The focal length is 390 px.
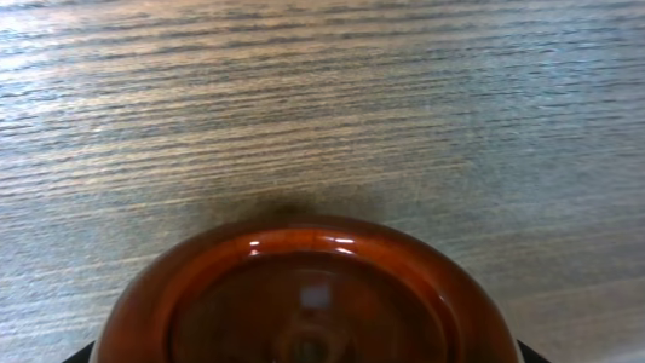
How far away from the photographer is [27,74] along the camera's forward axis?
8.5 cm

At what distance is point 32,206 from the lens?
0.307 ft

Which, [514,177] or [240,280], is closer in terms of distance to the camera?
[240,280]

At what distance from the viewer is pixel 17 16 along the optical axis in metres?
0.081

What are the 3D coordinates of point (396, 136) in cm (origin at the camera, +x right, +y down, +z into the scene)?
(1.9, -1.2, 10.5)

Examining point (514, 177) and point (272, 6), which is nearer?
point (272, 6)

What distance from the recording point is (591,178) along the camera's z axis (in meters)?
0.119

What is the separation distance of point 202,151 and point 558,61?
9.6cm

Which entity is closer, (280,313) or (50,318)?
(280,313)

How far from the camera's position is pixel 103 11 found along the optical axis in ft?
0.276

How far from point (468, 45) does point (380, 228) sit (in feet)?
0.176

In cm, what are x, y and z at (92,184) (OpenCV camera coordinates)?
(-5.7, 0.1, 9.4)

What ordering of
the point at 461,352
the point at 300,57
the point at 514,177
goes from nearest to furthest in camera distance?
1. the point at 461,352
2. the point at 300,57
3. the point at 514,177

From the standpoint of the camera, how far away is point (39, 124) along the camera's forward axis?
8.8cm

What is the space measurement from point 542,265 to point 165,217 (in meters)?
0.116

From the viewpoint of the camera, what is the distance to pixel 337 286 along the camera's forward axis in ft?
0.263

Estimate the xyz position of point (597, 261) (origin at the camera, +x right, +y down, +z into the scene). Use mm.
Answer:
(90, 26, 130)

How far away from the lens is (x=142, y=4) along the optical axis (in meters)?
0.085

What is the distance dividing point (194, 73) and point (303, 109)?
0.027 meters

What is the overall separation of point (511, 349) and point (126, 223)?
3.58 inches

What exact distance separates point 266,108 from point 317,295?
0.152 feet

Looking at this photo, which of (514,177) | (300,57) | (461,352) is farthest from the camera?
(514,177)

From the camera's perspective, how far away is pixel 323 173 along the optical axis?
0.342ft
